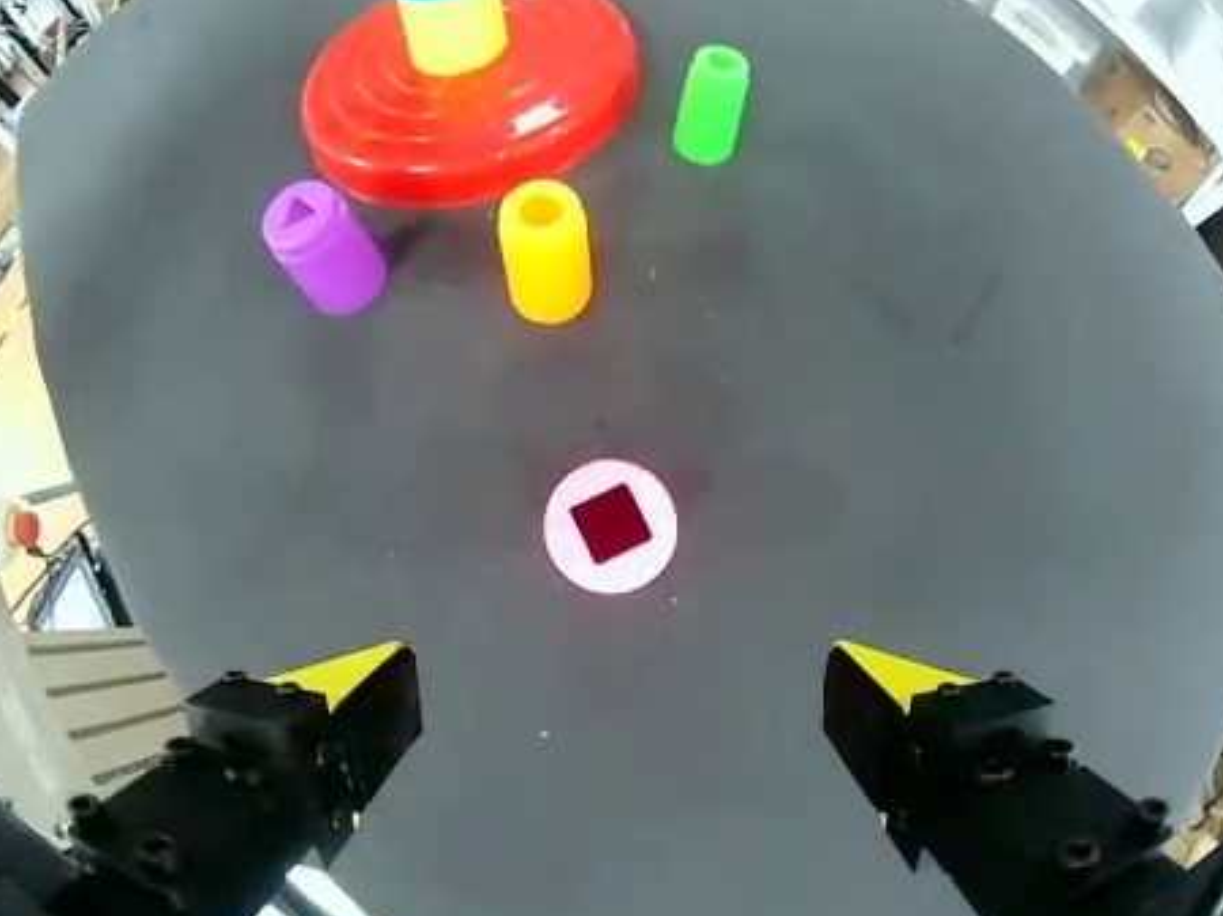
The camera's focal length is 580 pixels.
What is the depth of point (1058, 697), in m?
0.20
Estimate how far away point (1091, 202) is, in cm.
25.8
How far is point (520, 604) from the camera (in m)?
0.19
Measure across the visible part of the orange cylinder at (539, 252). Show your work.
True size: about 2.9 cm
Opposite edges: (501, 256), (591, 249)
Size in pixels = sqrt((591 - 501)^2 + (256 - 249)^2) = 90 px
